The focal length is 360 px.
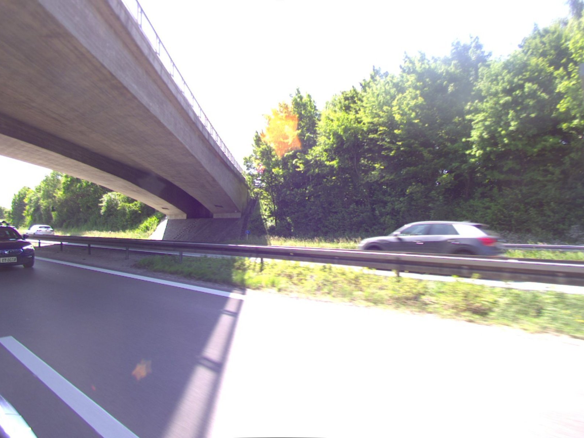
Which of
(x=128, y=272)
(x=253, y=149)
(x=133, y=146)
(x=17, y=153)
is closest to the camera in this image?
(x=128, y=272)

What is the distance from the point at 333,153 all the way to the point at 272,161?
11.7 meters

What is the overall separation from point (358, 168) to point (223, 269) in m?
25.1

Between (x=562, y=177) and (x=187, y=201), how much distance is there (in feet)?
153

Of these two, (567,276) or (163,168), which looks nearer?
(567,276)

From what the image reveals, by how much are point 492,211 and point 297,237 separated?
17499 millimetres

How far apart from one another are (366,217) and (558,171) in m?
13.7

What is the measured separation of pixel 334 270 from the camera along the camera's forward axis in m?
8.41

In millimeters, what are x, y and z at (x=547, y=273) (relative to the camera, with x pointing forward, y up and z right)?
(5654, -802, 3890)

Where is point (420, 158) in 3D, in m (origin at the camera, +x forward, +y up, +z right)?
(29.78, 4.74, 10.40)

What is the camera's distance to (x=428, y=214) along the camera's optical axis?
29.2 metres

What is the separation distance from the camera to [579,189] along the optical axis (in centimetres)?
2266

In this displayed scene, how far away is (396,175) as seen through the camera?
30462 mm

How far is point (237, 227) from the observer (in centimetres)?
4564

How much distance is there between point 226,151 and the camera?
113 ft

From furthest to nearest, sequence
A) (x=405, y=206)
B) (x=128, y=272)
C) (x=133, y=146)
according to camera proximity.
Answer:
(x=405, y=206), (x=133, y=146), (x=128, y=272)

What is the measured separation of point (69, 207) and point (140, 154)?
65.9 meters

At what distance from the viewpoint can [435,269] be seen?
6628 mm

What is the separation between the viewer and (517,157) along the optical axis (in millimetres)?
26980

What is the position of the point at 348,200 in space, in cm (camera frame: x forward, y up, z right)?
(3482, 167, 537)

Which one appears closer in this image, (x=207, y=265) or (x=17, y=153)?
(x=207, y=265)

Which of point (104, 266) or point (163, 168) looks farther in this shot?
point (163, 168)

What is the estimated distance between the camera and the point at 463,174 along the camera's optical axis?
30.2 m
